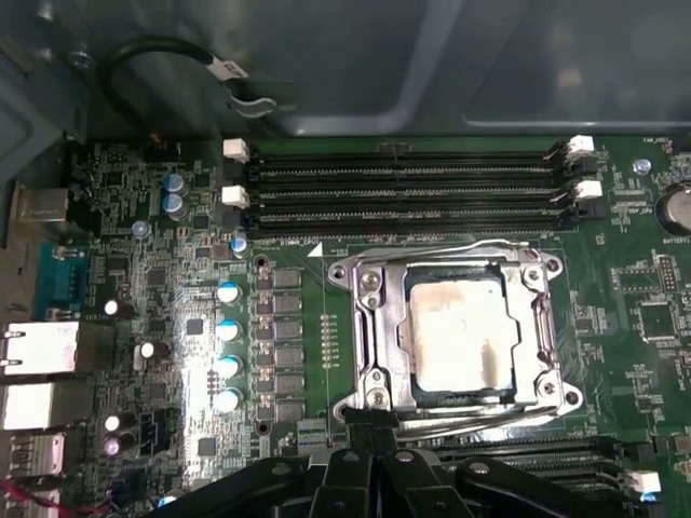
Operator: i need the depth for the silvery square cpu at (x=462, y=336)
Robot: The depth is 17.2 centimeters.
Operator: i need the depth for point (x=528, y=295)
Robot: The depth is 18.0 centimeters.
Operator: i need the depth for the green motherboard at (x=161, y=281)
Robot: The depth is 17.7 centimeters.
